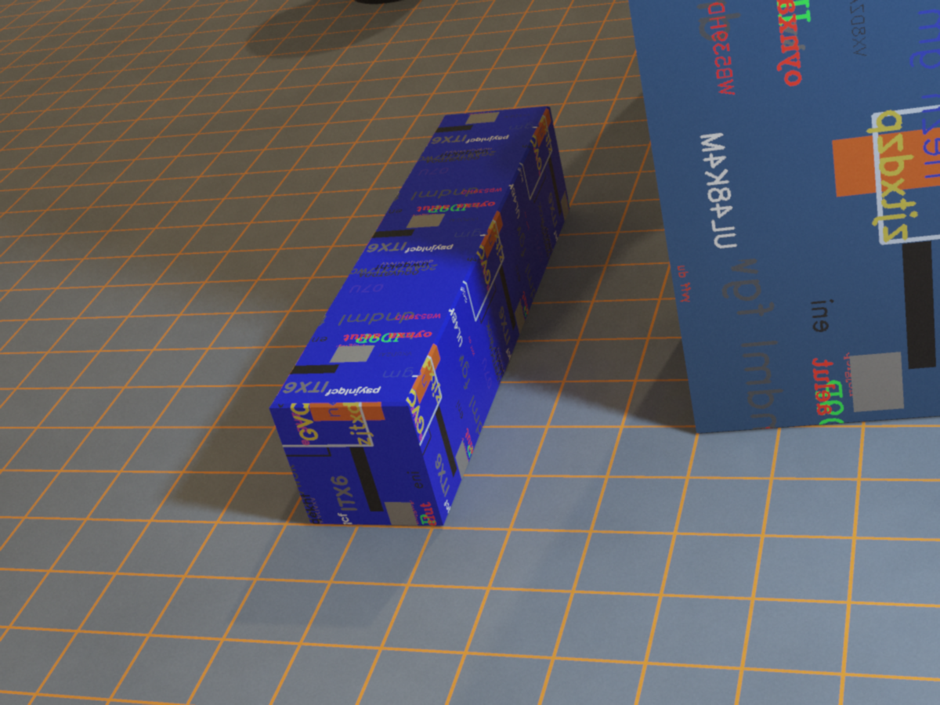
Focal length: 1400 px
[request] how far away is pixel (678, 55) from the camera in this shot
Give it in millimetres.
[reply] Approximately 325 mm
[request] depth from camera for the box at (425, 325)
Give it in millimetres.
[reply] Approximately 384 mm
[request] Looking at this photo, is pixel (441, 132) or pixel (860, 341) farther from where the picture was taken?
[reply] Pixel (441, 132)
[request] How far does pixel (876, 269) lie from the point of view of this shot? Give it in millimetres.
[reply] Approximately 349 mm
[request] How far into the scene is pixel (170, 296), counting from the camera? Give it in millimetres.
[reply] Approximately 521 mm
[request] Depth to pixel (322, 299), please. Give it in millimetres.
[reply] Approximately 495 mm
[request] Where along the depth axis is pixel (704, 249), counting from the camera? Give it in millimetres.
[reply] Approximately 353 mm
